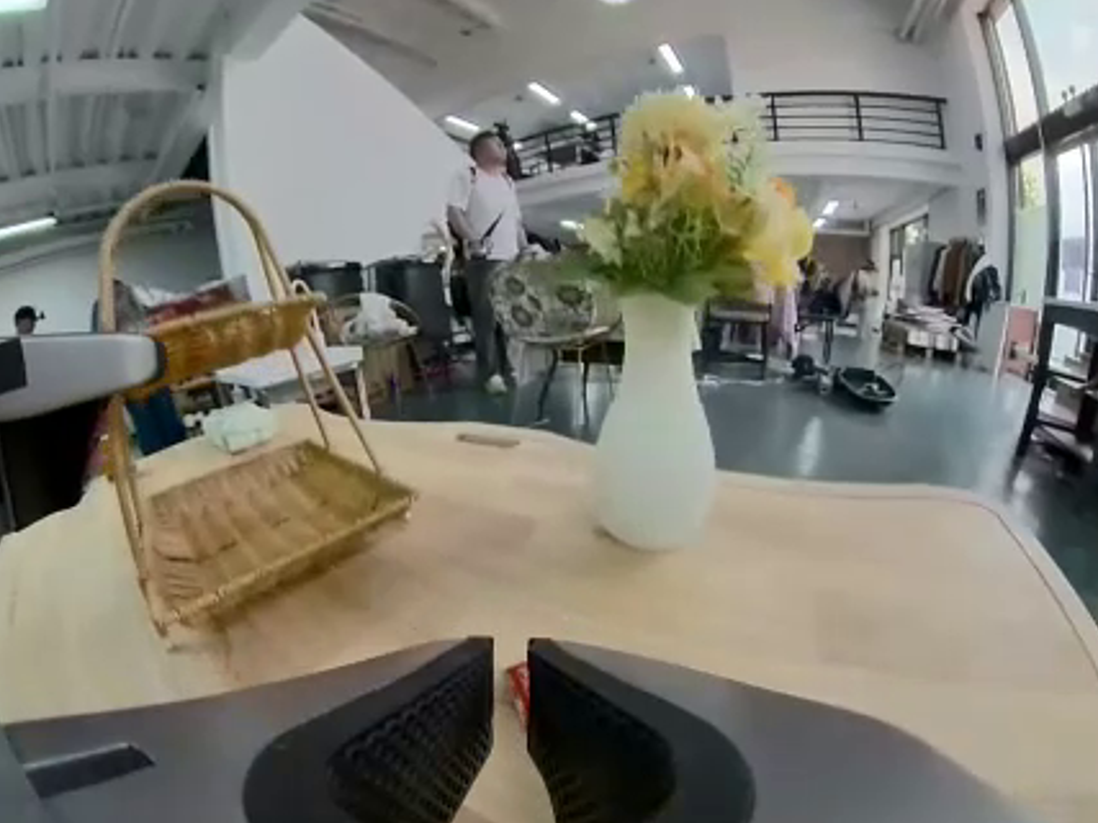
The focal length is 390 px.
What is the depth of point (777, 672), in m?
0.182
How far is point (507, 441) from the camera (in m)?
0.565
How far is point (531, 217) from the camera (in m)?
5.897
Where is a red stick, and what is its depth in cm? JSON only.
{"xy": [515, 687], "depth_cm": 19.2}
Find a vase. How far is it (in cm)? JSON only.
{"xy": [657, 451], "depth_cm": 27.1}
